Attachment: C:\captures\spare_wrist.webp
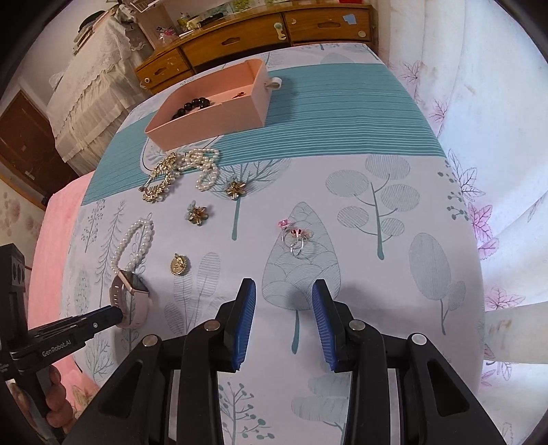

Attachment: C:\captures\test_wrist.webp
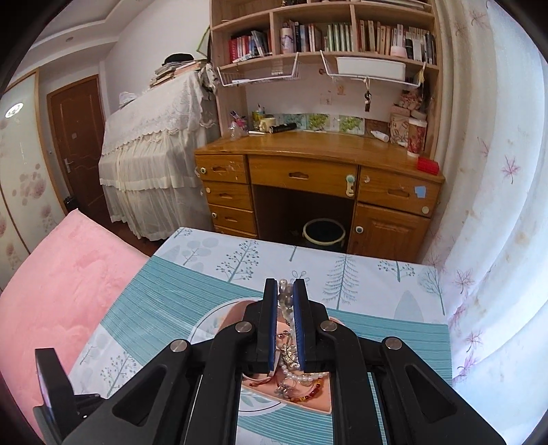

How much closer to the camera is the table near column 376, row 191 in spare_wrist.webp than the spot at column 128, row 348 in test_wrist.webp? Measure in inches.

4 inches

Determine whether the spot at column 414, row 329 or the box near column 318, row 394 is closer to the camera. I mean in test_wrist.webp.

The box near column 318, row 394

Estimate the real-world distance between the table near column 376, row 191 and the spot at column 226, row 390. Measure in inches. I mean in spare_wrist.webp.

About 8 inches

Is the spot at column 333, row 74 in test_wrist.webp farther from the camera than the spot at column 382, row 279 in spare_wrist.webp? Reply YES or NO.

YES

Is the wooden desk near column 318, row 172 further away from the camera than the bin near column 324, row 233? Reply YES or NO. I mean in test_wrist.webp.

NO

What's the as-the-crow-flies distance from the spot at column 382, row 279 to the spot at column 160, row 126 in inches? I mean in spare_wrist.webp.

About 12 inches

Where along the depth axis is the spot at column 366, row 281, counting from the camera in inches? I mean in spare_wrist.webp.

About 6 inches

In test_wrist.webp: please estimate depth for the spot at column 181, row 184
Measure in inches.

About 43 inches

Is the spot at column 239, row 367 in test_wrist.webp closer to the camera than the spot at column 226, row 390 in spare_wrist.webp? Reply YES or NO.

YES

